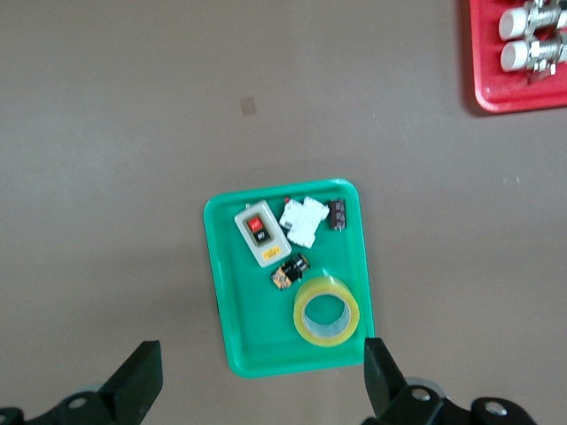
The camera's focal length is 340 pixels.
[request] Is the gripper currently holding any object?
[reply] No, the gripper does not appear to be holding anything.
[request] Please report the distance between the lens and the spot at (306, 186). (Unit: millimetres) Just the number.
[reply] 584
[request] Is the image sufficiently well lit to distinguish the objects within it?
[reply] Yes, the lighting is soft and fairly even, and the objects can be distinguished clearly.
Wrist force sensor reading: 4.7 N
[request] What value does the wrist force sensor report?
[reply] The wrist force sensor reports 4.7 N.
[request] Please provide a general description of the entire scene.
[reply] The photograph shows a plain greyish-brown surface viewed from above, with a green tray holding a roll of yellowish tape, a pale switch-like device with a red button, a white item and small dark components. Part of a red tray containing metal fittings with white ends is visible in the upper right corner. Two black gripper fingers extend into view along the bottom edge.
